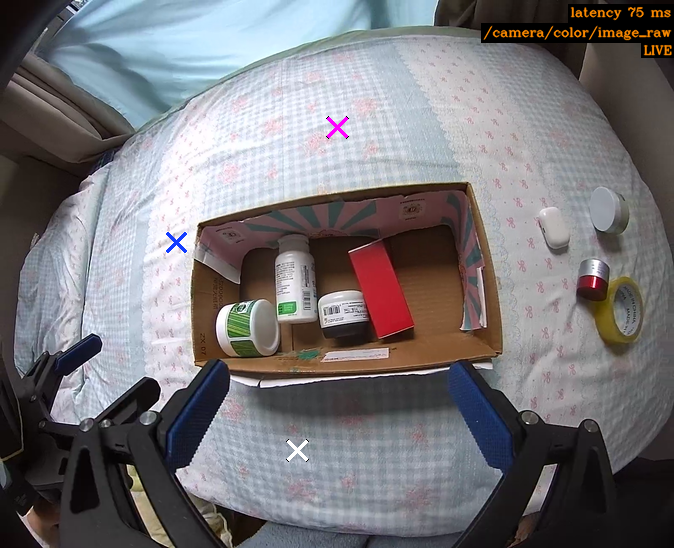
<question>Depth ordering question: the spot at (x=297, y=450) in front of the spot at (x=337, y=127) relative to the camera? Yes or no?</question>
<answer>Yes</answer>
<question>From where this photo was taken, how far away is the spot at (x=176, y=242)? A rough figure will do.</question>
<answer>41 cm</answer>
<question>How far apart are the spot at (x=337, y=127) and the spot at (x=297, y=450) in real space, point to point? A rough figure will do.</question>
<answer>49 cm</answer>
